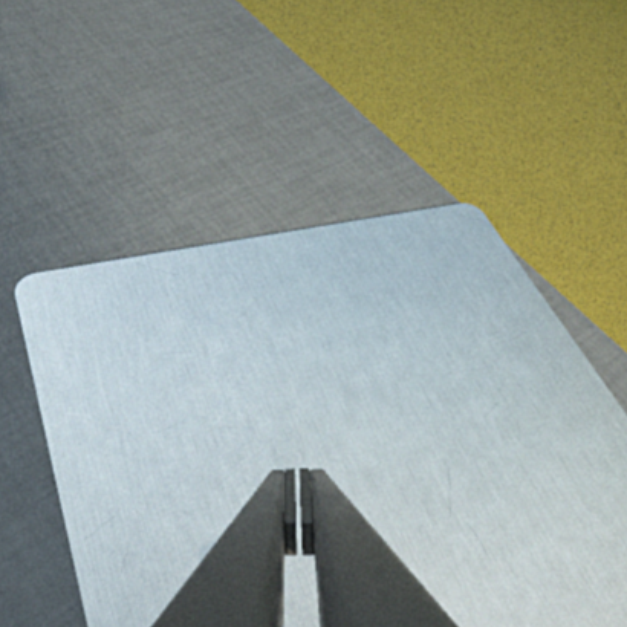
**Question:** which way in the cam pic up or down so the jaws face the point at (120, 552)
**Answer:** Down.

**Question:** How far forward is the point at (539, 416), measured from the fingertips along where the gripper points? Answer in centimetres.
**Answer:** Approx. 27.5 centimeters.

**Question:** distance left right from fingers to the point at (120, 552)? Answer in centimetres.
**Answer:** 9.2 centimeters left.

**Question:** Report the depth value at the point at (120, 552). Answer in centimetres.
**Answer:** Approx. 32.1 centimeters.

